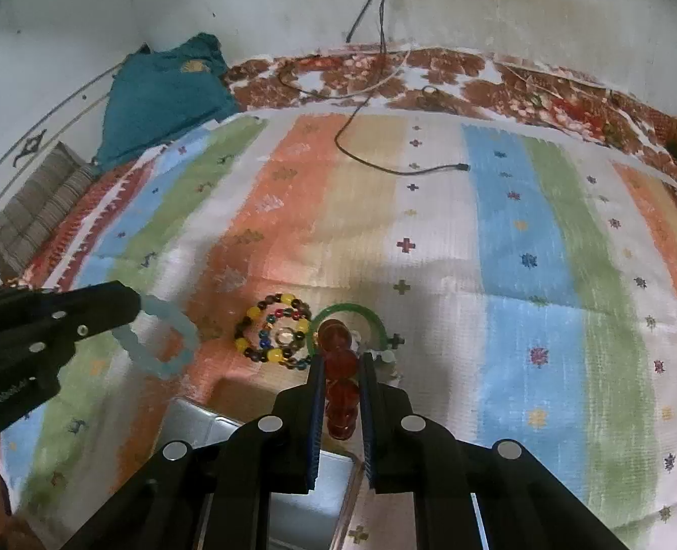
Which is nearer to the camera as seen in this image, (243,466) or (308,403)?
(243,466)

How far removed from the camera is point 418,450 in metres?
0.066

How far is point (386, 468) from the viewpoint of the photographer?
0.208 ft

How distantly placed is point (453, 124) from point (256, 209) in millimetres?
390

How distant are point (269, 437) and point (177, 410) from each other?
171 mm

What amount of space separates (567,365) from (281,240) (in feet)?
1.119

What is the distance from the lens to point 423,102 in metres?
0.578

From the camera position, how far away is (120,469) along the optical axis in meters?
0.201

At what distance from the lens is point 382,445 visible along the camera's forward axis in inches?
2.74

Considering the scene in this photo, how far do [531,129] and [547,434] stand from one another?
571mm

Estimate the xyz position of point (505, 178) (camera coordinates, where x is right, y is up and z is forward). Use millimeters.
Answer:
(246, 146, 397)

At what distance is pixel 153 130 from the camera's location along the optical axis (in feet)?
2.014

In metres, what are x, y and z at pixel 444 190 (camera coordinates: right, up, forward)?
(0.140, 0.114, 0.388)

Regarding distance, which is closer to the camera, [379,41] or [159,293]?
[159,293]

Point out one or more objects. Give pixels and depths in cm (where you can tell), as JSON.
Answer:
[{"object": "striped cloth", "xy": [514, 244], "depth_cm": 31.9}, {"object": "metal box", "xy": [297, 532], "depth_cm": 17.6}, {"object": "pale blue bracelet", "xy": [161, 345]}]

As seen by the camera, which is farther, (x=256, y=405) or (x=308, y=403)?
(x=256, y=405)

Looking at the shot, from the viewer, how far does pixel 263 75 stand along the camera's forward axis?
2.450 feet

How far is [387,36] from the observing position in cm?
69.1
